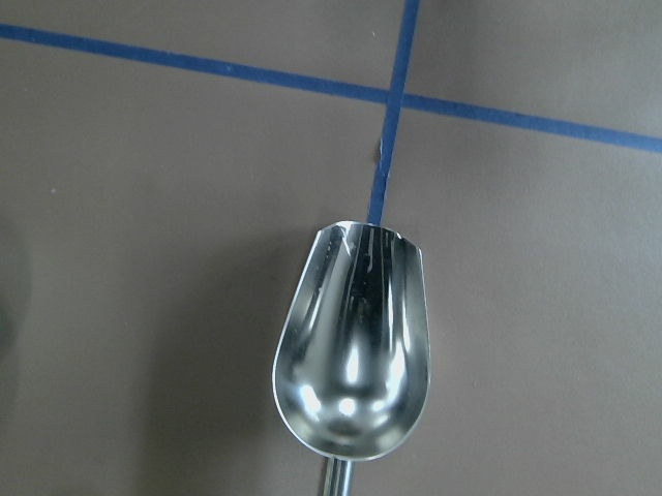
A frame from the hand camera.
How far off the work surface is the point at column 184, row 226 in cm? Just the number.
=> 0.0
